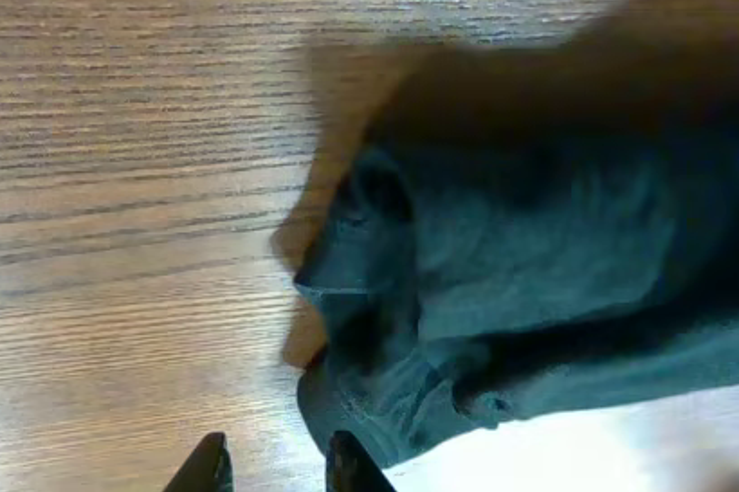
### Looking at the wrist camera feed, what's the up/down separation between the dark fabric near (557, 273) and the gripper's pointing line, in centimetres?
1.1 cm up

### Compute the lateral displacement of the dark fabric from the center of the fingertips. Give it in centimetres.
6.2 cm right

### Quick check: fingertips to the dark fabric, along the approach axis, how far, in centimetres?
4.5 cm

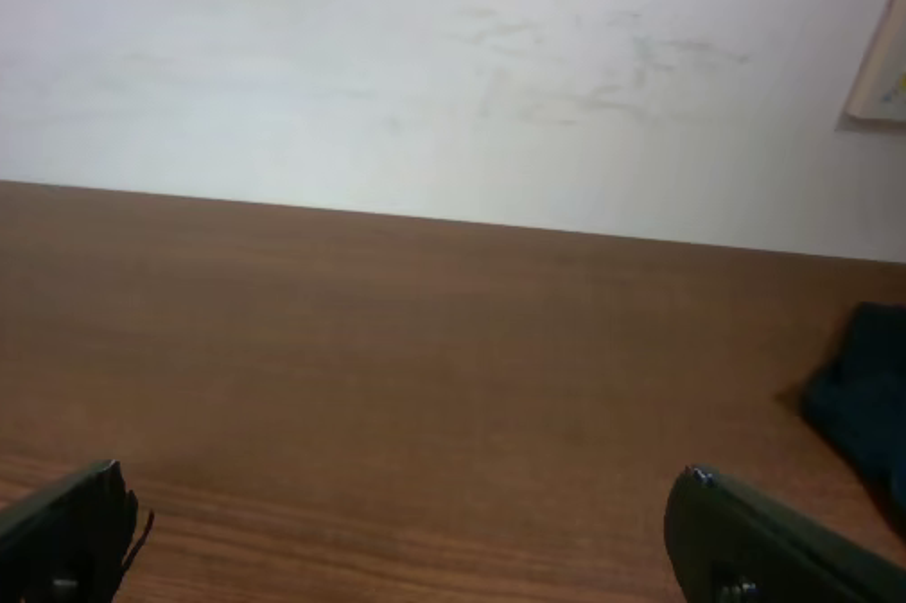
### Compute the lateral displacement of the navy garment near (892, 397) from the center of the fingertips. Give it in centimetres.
30.8 cm right

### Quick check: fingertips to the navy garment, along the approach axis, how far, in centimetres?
22.9 cm

